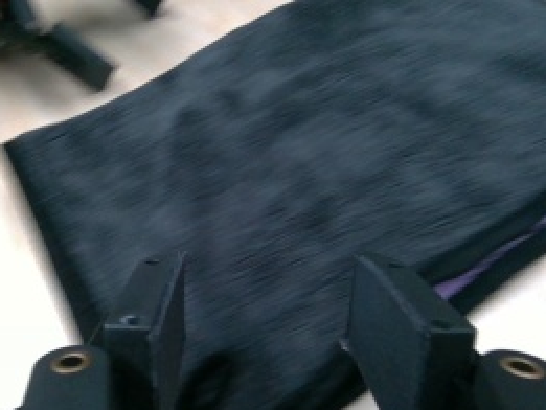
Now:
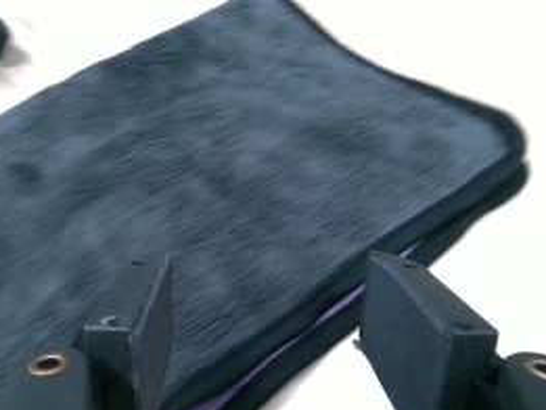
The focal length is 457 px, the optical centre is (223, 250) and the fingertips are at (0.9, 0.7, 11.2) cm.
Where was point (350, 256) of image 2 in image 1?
out of view
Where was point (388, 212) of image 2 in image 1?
out of view
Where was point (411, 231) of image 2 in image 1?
out of view
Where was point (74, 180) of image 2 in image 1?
[275, 106]
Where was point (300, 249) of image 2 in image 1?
[515, 161]
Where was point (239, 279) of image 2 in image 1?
[458, 185]
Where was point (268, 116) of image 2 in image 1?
[457, 50]
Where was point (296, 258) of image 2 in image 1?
[512, 168]
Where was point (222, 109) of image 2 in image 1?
[408, 46]
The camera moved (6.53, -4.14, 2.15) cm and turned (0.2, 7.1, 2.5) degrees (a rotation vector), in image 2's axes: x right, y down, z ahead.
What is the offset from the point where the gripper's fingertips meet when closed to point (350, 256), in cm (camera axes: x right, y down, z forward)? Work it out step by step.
Same point in image 1: out of view, so can't triangulate
Estimated depth ≈ 17.8 cm
Right of the camera = (x − centre x) × depth / focal length = (350 − 223) × 17.8 / 457 = 4.9 cm
Down from the camera = (y − centre y) × depth / focal length = (256 − 250) × 17.8 / 457 = 0.2 cm
Offset = (right, down, depth) − fingertips = (4.9, 0.2, 17.8) − (0.9, 0.7, 11.2) = (4.0, -0.5, 6.6) cm
If I closed now, would that point be between the fingertips? no
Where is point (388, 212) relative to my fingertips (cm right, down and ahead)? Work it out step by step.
Same point in image 1: out of view, so can't triangulate
Estimated depth ≈ 19.0 cm
Right of the camera = (x − centre x) × depth / focal length = (388 − 223) × 19.0 / 457 = 6.9 cm
Down from the camera = (y − centre y) × depth / focal length = (212 − 250) × 19.0 / 457 = -1.6 cm
Offset = (right, down, depth) − fingertips = (6.9, -1.6, 19.0) − (0.9, 0.7, 11.2) = (6.0, -2.3, 7.8) cm
If I closed now, would that point be between the fingertips? no
